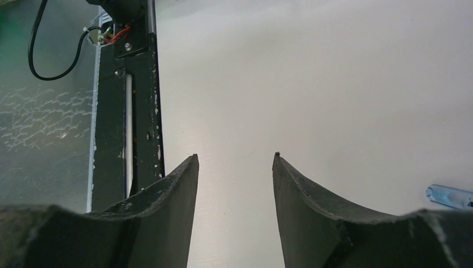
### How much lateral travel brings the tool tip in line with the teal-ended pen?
23.6 cm right

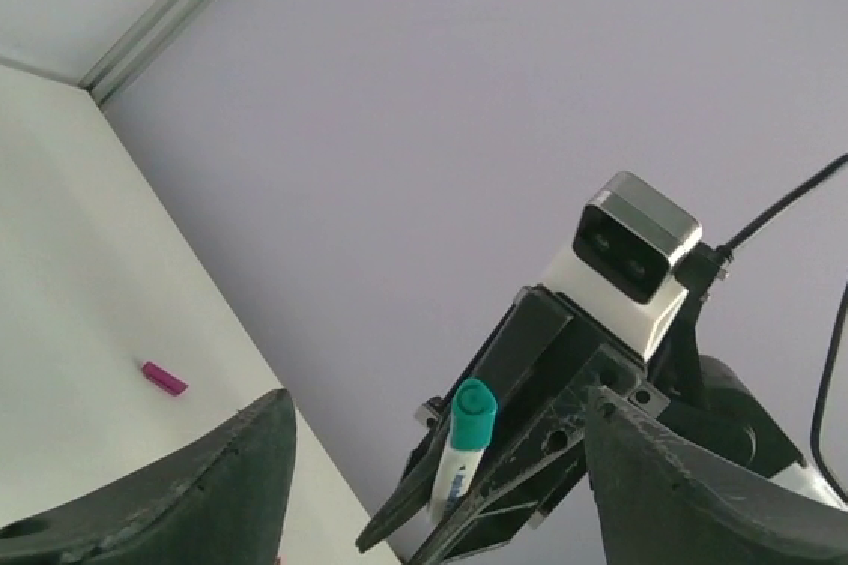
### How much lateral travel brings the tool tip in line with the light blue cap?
0.9 cm right

